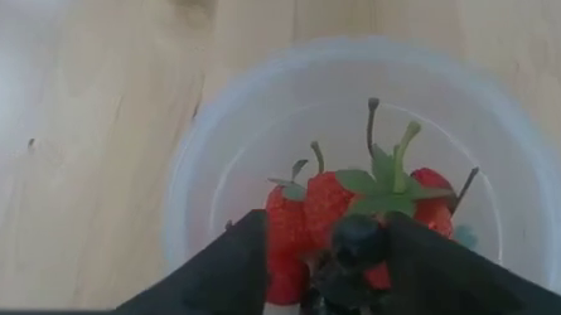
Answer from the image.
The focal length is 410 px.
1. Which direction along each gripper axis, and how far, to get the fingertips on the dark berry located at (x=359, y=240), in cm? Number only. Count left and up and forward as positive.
(-0.8, +0.5, -0.8)
